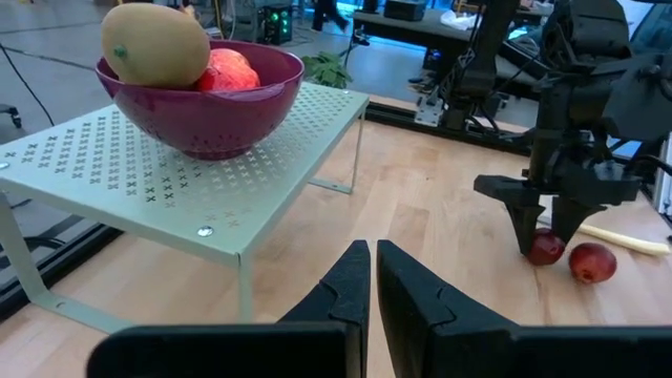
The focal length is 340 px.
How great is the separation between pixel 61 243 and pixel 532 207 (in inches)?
21.16

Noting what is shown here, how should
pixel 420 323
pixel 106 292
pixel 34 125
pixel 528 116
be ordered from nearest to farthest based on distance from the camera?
pixel 420 323 < pixel 106 292 < pixel 528 116 < pixel 34 125

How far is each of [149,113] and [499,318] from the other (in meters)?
0.229

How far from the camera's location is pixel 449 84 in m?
0.703

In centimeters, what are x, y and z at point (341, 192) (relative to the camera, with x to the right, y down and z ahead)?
(0.5, 0.0, 52.9)

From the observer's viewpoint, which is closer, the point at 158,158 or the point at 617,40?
the point at 158,158

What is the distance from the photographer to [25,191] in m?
0.230

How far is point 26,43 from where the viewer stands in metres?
3.554

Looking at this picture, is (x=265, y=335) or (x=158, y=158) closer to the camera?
(x=265, y=335)

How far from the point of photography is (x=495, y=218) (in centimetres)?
51.4

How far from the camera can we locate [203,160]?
275 millimetres

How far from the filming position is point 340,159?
61.4 centimetres

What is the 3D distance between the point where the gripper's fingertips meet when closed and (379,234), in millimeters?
352

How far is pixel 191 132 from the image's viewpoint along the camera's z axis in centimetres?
22.7

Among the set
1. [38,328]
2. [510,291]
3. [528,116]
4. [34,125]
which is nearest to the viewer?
[38,328]

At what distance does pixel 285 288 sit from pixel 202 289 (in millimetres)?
86

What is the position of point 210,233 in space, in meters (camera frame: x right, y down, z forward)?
(-0.078, 0.025, 0.207)

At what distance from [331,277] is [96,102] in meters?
3.275

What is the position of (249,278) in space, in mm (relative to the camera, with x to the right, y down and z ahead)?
(-57, 55, 218)

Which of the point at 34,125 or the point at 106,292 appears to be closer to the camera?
the point at 106,292

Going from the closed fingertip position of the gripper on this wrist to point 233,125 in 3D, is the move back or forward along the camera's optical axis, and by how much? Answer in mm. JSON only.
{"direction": "forward", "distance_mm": 120}

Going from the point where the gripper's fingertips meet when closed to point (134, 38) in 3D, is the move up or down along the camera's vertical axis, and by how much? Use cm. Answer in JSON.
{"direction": "up", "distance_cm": 10.7}

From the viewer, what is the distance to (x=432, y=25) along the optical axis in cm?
112.6

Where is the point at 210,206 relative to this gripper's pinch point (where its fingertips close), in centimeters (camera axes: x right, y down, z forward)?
(-9.6, -1.0, 11.9)

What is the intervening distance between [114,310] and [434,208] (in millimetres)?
422

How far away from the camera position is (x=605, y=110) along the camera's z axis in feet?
1.017

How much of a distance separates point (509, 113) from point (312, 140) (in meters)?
0.959
